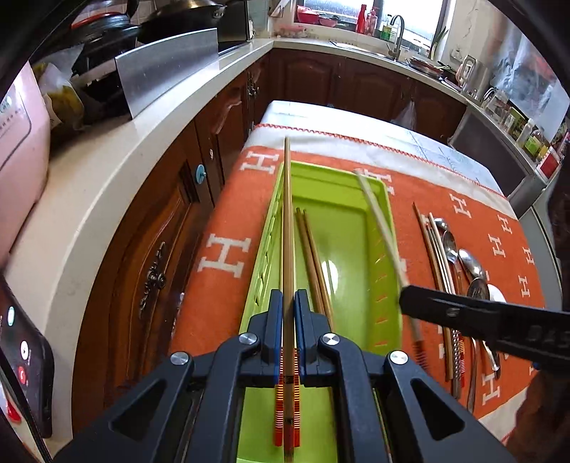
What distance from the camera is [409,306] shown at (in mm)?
110

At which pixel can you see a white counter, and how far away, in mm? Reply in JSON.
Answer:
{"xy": [118, 185], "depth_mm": 143}

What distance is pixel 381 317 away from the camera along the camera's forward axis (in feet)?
0.550

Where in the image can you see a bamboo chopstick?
[288, 221]

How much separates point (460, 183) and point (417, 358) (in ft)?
1.212

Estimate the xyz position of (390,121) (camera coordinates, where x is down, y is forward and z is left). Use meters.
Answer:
(-0.662, 0.962, -0.587)

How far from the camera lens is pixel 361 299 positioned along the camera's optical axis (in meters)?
0.196

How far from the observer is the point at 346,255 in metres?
0.221

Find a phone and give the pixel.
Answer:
[21, 356]

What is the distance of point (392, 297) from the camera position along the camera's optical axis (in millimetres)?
160

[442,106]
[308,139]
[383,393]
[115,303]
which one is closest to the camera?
[383,393]

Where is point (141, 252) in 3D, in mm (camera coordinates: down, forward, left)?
(13, 232, 176)

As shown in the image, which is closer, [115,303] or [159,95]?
[115,303]

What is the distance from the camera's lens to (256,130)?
340mm

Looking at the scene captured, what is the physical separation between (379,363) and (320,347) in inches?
0.96

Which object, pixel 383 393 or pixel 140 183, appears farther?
pixel 140 183

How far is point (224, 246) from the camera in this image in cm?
21.7

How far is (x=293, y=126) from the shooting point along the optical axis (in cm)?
36.0

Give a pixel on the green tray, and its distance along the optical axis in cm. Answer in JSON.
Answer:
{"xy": [342, 228], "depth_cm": 23.9}

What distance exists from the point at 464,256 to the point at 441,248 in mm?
50

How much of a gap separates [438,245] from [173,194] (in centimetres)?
38.5
